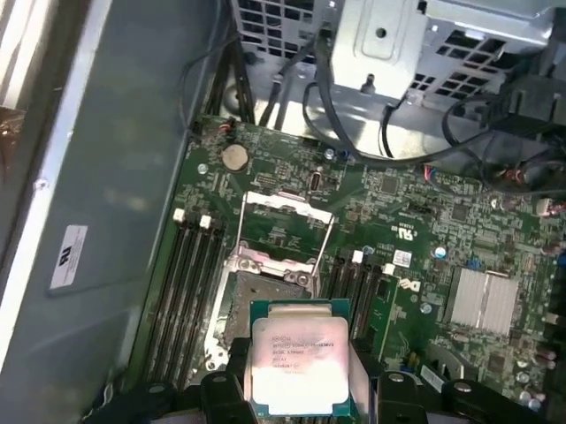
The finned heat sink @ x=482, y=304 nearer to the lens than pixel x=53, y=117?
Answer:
no
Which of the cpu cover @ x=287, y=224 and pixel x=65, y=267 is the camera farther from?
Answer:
cpu cover @ x=287, y=224
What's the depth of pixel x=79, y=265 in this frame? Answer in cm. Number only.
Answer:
17.5
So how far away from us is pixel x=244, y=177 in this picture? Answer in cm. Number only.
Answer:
27.7
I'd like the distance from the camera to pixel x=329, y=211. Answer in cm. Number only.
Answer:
27.5
